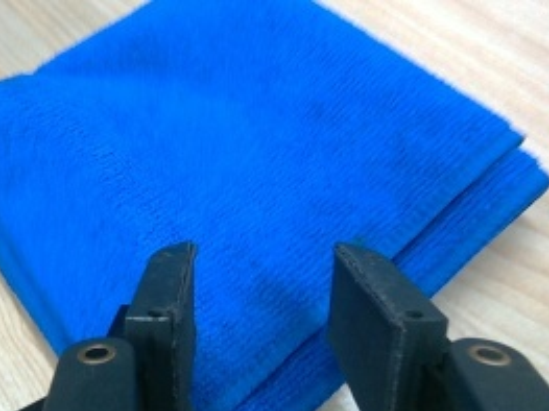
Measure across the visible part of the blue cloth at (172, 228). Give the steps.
True size ≈ 14.1 cm
Edges: (36, 323), (409, 63)
Size in pixels = √((409 - 36)² + (323 - 63)²) = 455 px
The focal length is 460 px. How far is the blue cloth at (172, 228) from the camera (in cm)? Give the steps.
Distance = focal length · true size / size in pixels = 460 · 14.1 / 455 = 14.3 cm
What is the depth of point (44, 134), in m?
0.147
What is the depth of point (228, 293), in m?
0.111
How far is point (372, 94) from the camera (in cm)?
14.7
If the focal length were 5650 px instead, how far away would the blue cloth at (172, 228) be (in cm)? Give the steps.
Distance = focal length · true size / size in pixels = 5650 · 14.1 / 455 = 175.1 cm
